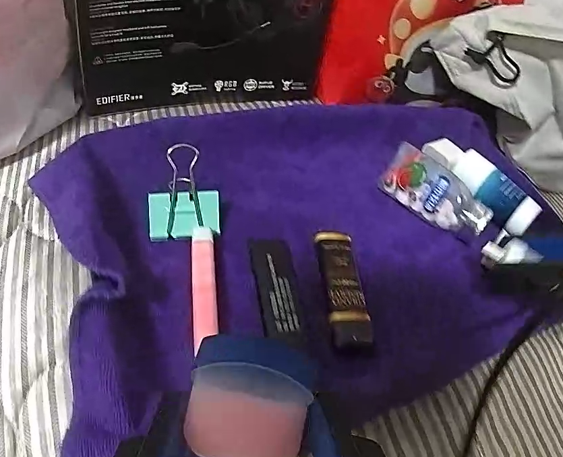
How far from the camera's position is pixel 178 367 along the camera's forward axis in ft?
0.604

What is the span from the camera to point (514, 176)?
31.4 cm

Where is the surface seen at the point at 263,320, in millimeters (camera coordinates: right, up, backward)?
(-9, -46, -202)

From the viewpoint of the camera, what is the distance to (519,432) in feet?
0.624

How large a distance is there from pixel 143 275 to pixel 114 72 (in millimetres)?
190

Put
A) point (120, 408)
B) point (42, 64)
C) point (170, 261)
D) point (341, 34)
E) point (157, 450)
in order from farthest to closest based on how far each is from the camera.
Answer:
point (341, 34) > point (42, 64) > point (170, 261) > point (120, 408) > point (157, 450)

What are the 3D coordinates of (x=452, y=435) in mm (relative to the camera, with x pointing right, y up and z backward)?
(93, -104, -185)

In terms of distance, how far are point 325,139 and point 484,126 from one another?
163mm

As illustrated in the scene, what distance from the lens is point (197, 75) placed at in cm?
33.5

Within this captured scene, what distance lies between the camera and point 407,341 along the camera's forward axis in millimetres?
216

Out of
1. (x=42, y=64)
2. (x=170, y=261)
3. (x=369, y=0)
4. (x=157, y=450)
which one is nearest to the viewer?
(x=157, y=450)

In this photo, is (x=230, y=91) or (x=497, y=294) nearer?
(x=497, y=294)

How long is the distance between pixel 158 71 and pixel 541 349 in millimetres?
359

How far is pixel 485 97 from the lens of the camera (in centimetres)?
32.7

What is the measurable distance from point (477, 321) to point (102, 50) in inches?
13.09

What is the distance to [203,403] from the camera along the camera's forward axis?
10.2 centimetres

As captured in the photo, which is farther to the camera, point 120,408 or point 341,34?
point 341,34

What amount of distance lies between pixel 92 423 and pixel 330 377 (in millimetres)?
114

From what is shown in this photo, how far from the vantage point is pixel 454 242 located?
28.0cm

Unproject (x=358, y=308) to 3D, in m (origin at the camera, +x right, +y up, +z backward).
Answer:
(0.041, -0.041, -0.213)

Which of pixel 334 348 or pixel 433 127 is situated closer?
pixel 334 348

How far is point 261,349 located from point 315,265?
132 mm

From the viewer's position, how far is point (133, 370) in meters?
0.154
